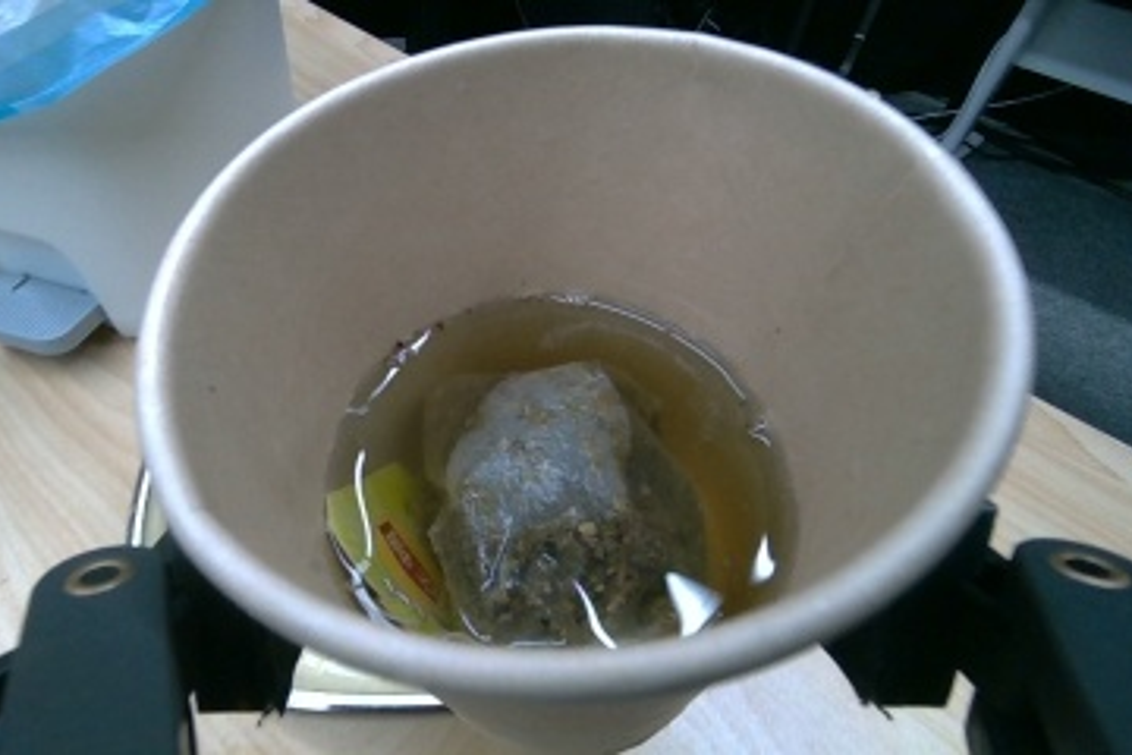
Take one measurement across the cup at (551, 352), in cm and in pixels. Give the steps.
Physical size ≈ 7.9 cm
Edges: (209, 192), (952, 541)
Size in the image = sqrt((952 - 209)^2 + (541 - 192)^2) = 821 px
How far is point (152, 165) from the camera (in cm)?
30.6
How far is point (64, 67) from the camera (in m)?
0.237
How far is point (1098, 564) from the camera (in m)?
0.065
